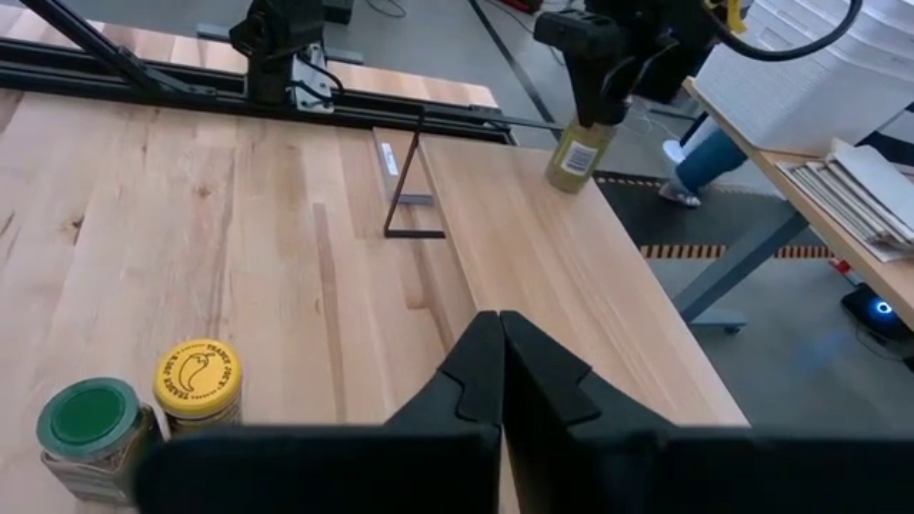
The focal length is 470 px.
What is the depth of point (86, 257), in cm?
43.2
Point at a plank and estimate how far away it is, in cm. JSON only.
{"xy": [553, 264], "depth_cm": 40.4}
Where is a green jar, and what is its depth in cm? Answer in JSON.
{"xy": [100, 433], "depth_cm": 25.4}
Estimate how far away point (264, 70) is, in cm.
59.9
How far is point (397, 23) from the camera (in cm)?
289.1
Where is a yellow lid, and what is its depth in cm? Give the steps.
Position in the image: (197, 373)
Endpoints: (197, 340), (197, 416)
Span in the image = 416 − 340 = 76 px
Real span ≈ 4.9 cm
Depth = focal length × real span / span in the image = 470 × 4.9 / 76 = 30.3 cm
